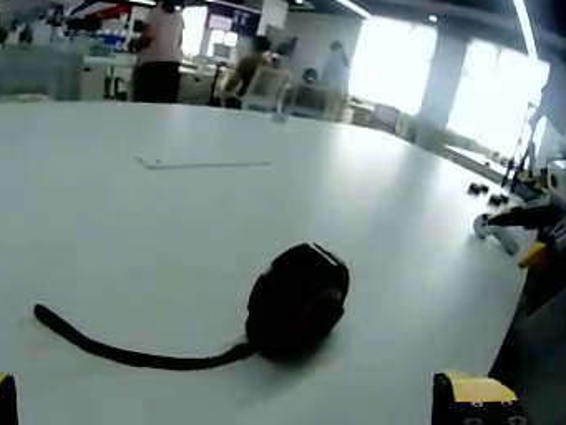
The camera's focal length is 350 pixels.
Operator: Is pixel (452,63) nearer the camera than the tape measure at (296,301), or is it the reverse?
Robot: The tape measure at (296,301) is closest.
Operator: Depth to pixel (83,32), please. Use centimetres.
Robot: Roughly 443.6 centimetres from the viewpoint.
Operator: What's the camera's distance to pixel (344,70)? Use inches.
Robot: Approximately 168.4 inches.
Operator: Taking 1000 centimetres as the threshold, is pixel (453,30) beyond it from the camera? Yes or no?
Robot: No.
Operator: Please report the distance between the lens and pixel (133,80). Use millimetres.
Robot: Roughly 2904 millimetres.
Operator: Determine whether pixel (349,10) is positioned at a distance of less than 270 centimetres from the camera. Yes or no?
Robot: No.
